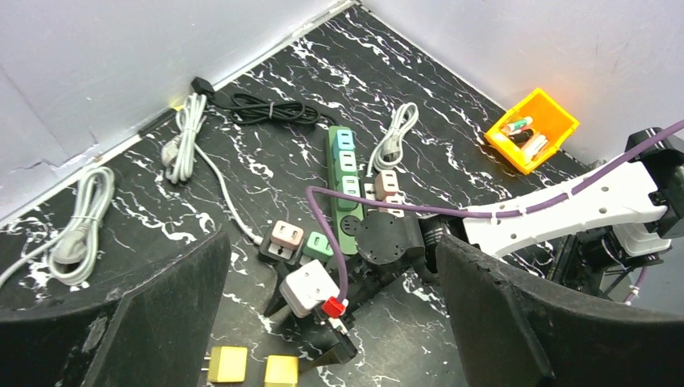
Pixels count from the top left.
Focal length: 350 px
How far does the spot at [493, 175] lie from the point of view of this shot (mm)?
731 millimetres
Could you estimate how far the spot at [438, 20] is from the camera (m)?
0.842 metres
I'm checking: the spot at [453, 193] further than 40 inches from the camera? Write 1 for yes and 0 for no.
0
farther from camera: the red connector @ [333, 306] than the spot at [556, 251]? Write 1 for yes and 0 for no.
0
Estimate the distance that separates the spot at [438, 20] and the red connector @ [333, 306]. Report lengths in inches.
30.7 inches
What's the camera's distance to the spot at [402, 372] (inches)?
19.9 inches
